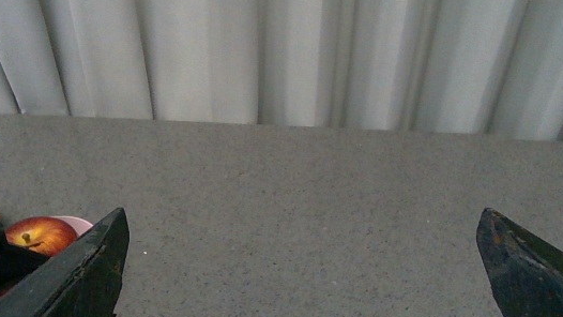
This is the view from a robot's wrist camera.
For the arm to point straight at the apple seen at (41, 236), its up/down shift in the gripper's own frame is 230 mm down.
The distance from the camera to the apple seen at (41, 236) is 409 mm.
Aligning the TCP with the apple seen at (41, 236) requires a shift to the left.
